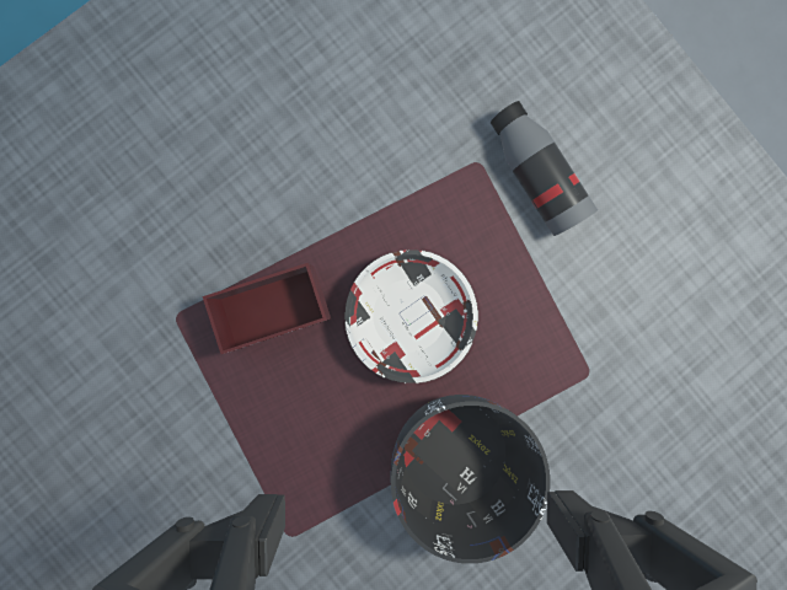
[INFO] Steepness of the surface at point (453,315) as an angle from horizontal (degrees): 34°
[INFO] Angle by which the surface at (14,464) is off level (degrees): 0°
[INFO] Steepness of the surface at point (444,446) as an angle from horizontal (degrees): 0°
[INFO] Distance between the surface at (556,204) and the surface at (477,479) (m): 0.25 m
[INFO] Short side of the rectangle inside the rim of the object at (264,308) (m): 0.05 m
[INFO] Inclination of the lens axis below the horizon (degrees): 87°
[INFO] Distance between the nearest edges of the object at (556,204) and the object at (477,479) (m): 0.16 m
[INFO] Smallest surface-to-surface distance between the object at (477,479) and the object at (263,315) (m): 0.11 m
